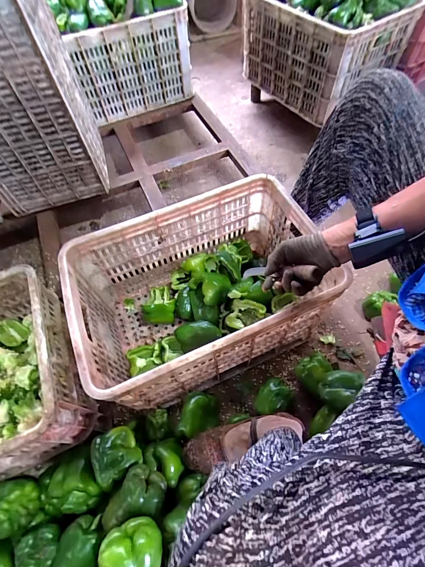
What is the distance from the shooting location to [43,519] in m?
0.569

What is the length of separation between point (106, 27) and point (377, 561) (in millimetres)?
1239

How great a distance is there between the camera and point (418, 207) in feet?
1.242

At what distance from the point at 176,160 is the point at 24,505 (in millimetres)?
960

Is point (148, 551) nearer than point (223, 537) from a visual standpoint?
No

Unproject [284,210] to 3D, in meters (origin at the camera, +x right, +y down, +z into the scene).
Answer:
(0.169, -0.172, 0.680)

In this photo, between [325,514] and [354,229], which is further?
[354,229]

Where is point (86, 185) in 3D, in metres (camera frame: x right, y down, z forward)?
(-0.370, -0.287, 0.853)

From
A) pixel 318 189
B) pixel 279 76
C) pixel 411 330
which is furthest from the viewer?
pixel 279 76

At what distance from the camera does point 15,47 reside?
1.880 ft

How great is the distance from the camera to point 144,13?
2.939 ft

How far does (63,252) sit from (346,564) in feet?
2.082

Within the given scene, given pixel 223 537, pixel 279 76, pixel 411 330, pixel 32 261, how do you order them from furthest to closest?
pixel 279 76, pixel 32 261, pixel 411 330, pixel 223 537

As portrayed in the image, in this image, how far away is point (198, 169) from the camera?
109.7cm

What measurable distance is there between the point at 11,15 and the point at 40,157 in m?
0.287

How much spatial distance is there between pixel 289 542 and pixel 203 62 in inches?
70.39

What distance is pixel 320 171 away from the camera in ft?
1.876

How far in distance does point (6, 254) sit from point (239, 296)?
2.650 feet

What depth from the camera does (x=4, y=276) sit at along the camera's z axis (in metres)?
0.601

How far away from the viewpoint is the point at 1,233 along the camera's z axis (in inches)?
36.05

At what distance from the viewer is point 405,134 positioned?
1.387 feet

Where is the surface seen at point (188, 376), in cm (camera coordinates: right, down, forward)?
(-4.8, 18.5, 57.7)

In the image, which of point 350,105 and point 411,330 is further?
point 350,105
